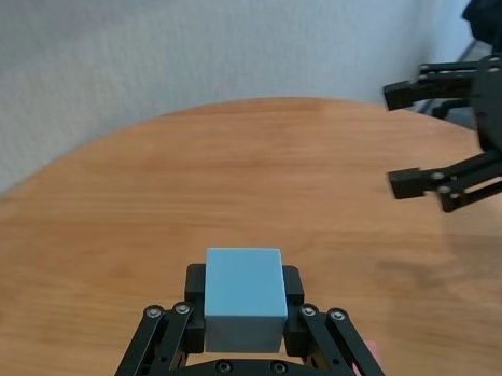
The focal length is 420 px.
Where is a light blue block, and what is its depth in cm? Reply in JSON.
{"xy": [246, 310], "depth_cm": 14.7}
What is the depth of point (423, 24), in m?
1.467
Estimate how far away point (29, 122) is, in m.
0.467
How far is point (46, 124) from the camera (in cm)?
48.4
